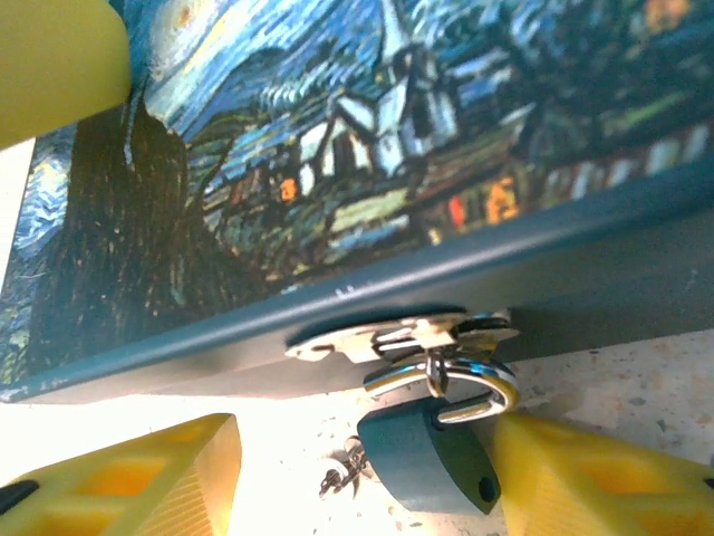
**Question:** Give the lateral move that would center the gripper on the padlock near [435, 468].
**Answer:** Right 0.5 inches

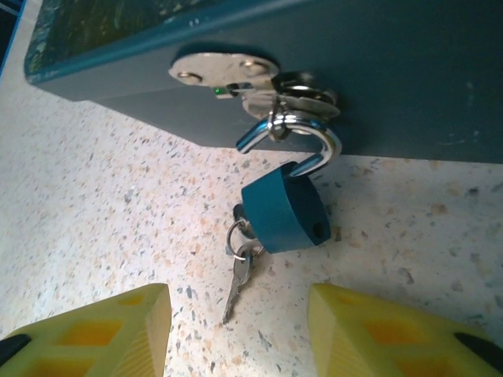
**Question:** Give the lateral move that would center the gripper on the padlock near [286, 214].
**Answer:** Right 0.5 inches

